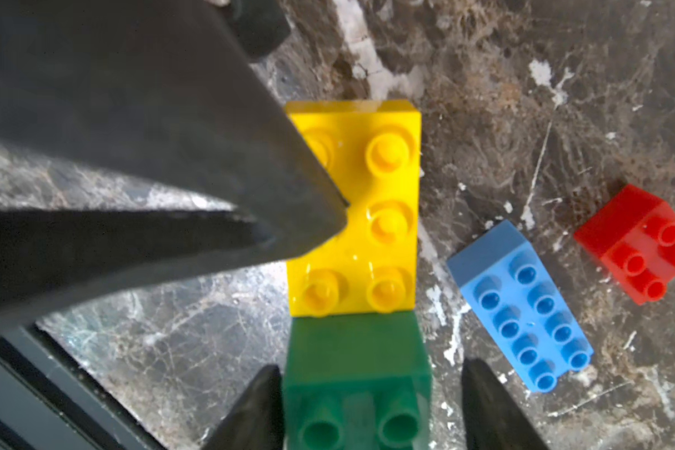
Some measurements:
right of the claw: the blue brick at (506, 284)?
yes
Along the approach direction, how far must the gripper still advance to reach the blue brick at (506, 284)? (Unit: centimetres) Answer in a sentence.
In the gripper's forward direction, the gap from the tips to the blue brick at (506, 284) measures 5.0 centimetres.
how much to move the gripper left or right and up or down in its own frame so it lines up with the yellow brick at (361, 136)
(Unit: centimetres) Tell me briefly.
Shift 0.3 centimetres left and 5.8 centimetres up.
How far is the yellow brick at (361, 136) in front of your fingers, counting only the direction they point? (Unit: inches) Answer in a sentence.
The along-axis distance from the fingertips to the yellow brick at (361, 136) works out to 0.5 inches.
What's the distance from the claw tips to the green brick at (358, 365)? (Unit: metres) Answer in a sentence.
Measured from the fingertips, the green brick at (358, 365) is 0.018 metres away.
